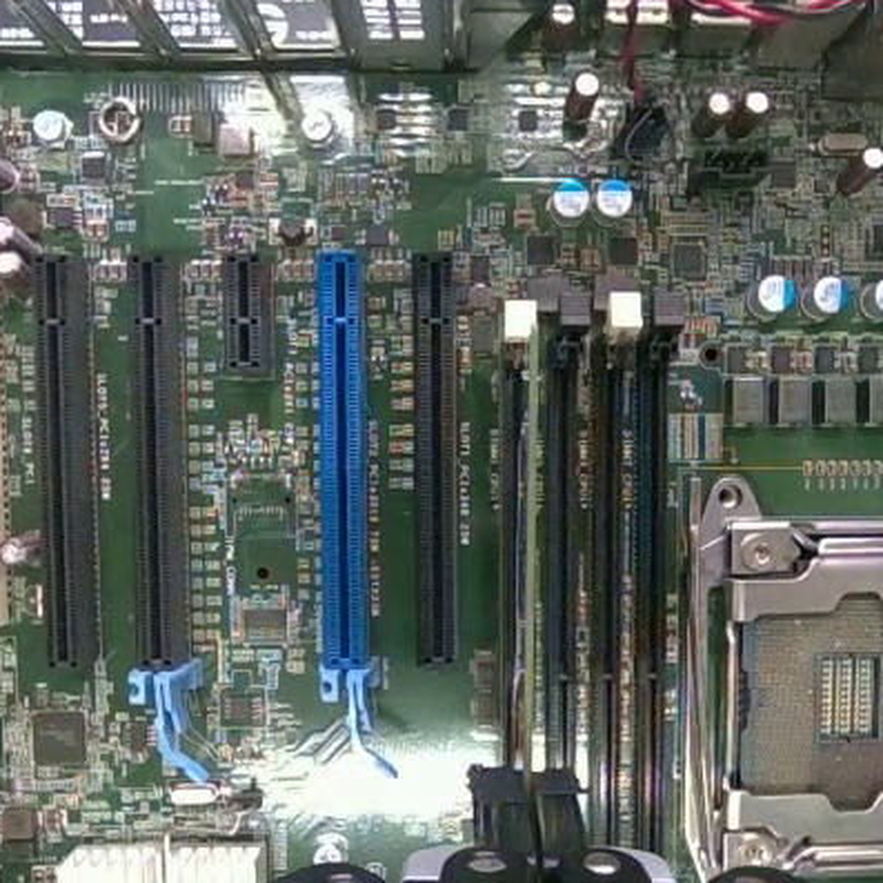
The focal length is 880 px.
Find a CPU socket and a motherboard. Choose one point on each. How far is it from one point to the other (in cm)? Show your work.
CPU socket: pixel (850, 695), depth: about 20.3 cm
Motherboard: pixel (354, 443), depth: about 19.4 cm
Gap in the image plane: about 12.8 cm
Depth gap = 20.3 - 19.4 = 0.9 cm
Total distance = sqrt(gap in the image plane^2 + depth gap^2) = sqrt(12.8^2 + 0.9^2) = 12.8 cm
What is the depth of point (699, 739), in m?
0.20
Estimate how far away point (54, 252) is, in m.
0.19
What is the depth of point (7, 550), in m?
0.19
